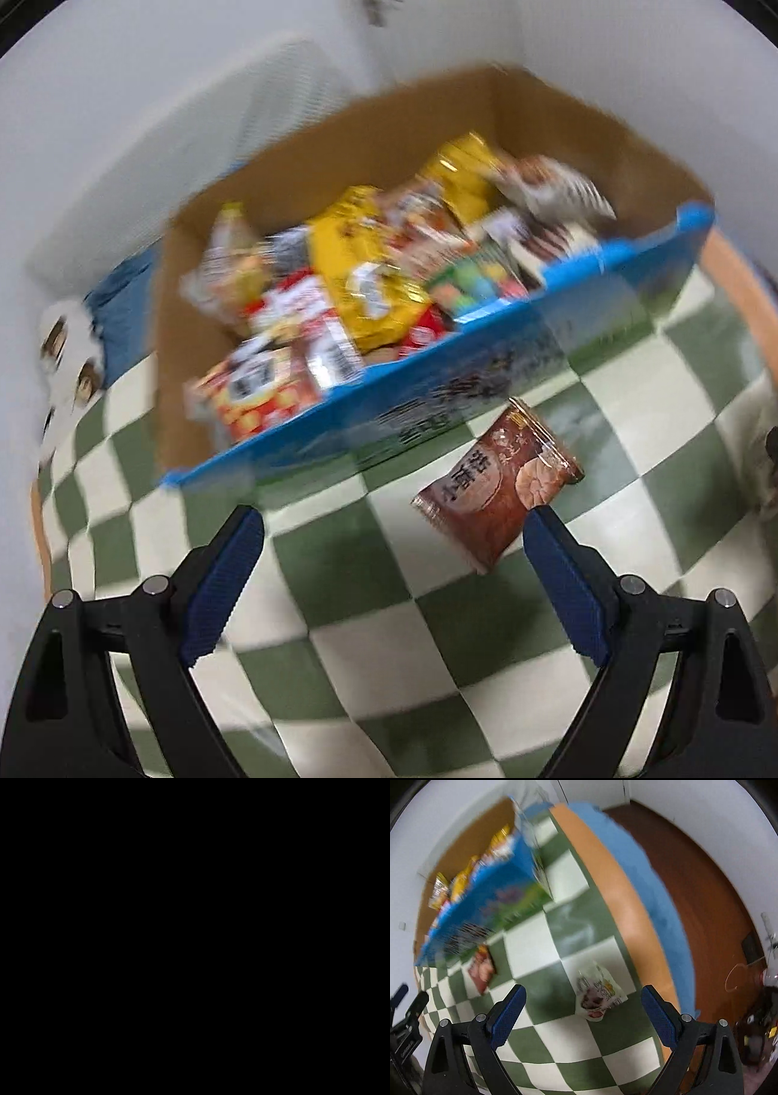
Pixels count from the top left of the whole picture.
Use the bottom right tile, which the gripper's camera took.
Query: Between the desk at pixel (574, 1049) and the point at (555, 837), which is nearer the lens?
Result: The desk at pixel (574, 1049)
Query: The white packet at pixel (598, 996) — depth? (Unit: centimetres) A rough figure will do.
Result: 18 centimetres
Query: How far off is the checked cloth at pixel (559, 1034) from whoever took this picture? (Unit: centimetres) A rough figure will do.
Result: 19 centimetres
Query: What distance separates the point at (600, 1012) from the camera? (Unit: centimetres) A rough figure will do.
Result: 18 centimetres
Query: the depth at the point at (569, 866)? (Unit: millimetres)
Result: 210 millimetres
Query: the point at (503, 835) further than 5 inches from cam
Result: Yes
